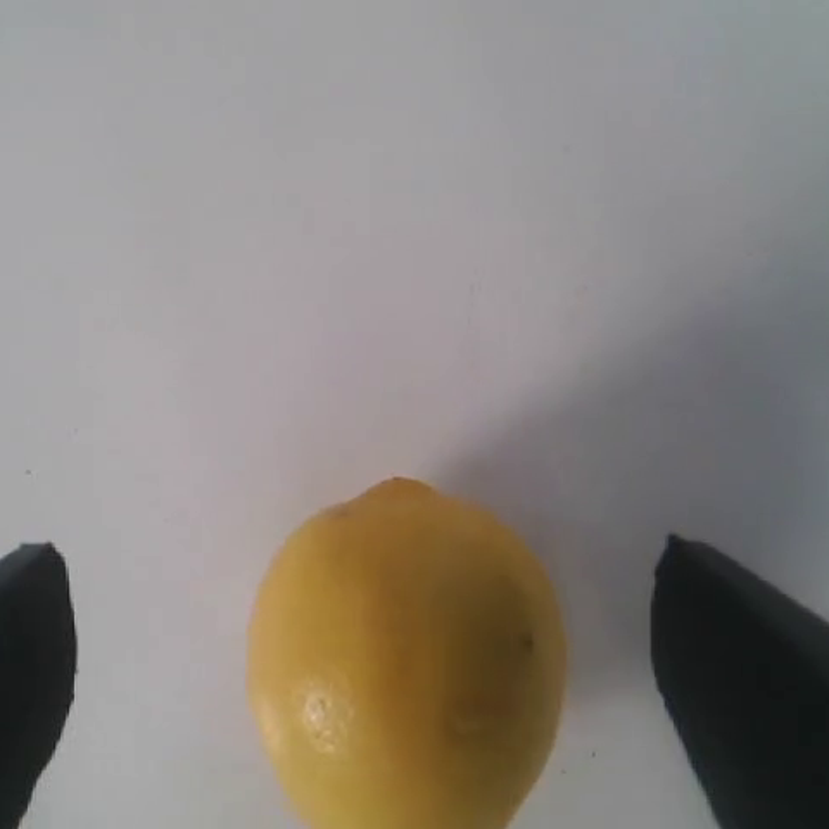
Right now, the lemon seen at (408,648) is 23 millimetres from the gripper tips.
